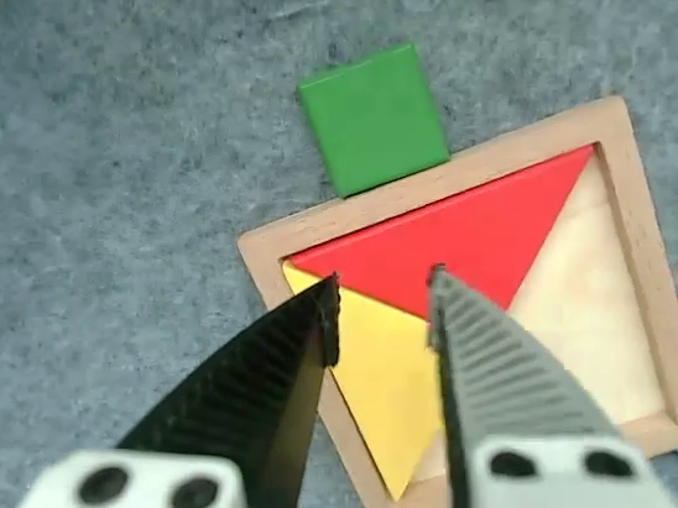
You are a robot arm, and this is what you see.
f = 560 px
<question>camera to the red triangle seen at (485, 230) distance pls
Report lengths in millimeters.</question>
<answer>It's roughly 170 mm from the lens.</answer>
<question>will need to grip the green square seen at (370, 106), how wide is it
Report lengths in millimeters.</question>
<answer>I'd estimate 36 mm.</answer>
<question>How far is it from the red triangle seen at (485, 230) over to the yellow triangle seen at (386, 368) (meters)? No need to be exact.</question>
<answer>Somewhere around 0.06 m.</answer>
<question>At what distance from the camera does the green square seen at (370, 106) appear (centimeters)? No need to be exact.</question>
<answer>Maybe 16 cm.</answer>
